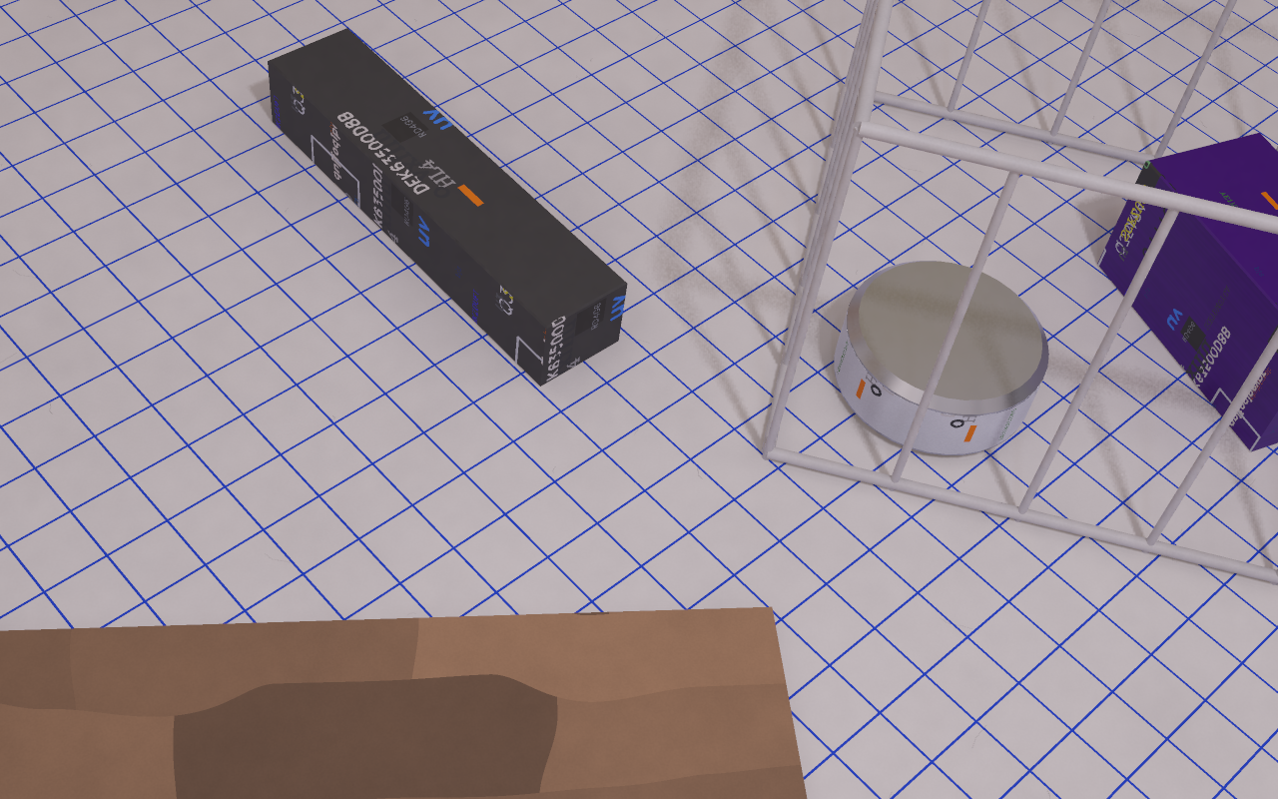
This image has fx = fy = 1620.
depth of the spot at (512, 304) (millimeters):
654
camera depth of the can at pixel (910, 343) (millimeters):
662
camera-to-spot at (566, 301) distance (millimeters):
652
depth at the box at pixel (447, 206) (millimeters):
679
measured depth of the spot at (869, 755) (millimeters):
580
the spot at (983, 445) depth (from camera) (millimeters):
667
